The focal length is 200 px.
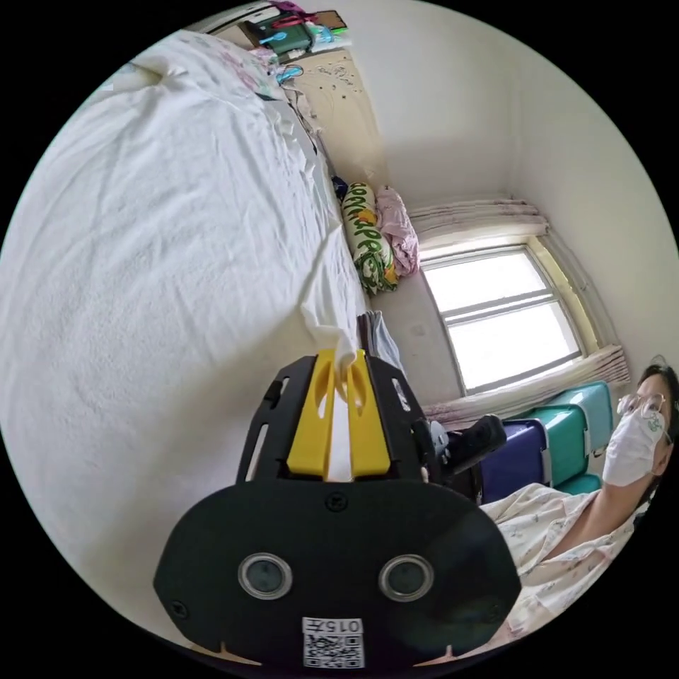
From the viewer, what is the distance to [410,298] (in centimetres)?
181.7

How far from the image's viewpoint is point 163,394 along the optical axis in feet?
0.255

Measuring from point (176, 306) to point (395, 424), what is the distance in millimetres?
134

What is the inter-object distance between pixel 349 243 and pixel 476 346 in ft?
5.029

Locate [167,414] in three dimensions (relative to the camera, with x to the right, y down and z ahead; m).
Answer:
(-0.090, 0.035, 0.077)

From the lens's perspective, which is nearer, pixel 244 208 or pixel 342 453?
pixel 244 208

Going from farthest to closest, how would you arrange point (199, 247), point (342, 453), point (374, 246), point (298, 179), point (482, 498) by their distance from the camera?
point (374, 246) > point (482, 498) > point (298, 179) > point (342, 453) > point (199, 247)

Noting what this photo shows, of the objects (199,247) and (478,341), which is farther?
(478,341)

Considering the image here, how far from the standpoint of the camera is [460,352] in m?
1.751

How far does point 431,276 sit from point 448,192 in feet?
4.400

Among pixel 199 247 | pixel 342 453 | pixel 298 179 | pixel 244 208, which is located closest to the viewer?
pixel 199 247

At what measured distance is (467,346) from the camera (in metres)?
1.746

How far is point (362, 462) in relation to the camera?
0.203 ft

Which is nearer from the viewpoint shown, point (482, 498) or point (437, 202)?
point (482, 498)

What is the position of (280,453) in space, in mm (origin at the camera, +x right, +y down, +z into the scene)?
(-22, 38, 64)

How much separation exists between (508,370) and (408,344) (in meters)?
1.090

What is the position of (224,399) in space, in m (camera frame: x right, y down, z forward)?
(-0.078, 0.035, 0.118)

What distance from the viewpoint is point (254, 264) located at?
183 millimetres

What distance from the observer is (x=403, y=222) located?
1.432 meters

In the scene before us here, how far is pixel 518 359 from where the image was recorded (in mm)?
1523

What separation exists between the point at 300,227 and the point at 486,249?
2.685m

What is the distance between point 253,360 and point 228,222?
131 mm

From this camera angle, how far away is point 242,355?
14.6 centimetres
